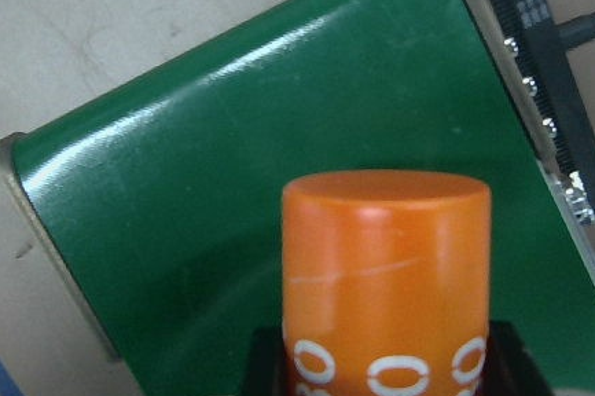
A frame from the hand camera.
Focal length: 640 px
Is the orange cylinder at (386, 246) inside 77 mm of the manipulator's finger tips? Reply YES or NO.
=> YES
